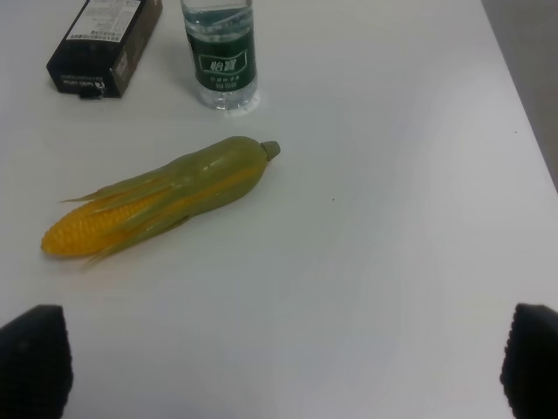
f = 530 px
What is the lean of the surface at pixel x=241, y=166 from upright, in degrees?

41°

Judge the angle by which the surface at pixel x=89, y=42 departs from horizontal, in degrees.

3°

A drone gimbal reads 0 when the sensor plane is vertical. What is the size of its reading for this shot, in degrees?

54°

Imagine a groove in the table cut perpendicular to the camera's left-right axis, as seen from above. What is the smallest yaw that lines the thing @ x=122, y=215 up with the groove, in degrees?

63°

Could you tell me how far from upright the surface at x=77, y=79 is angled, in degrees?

0°

